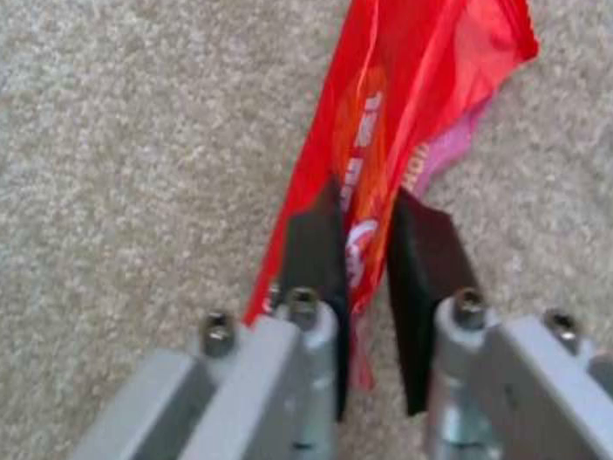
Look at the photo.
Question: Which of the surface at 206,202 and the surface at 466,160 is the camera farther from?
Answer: surface at 206,202

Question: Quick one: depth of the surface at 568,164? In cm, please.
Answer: 12.6

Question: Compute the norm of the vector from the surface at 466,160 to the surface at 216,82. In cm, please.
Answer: 9.8

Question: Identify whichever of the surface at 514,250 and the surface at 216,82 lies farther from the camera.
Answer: surface at 216,82

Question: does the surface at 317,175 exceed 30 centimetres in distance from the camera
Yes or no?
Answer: no

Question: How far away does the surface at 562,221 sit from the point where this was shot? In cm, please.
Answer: 12.5

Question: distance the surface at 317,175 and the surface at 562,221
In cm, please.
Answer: 7.6

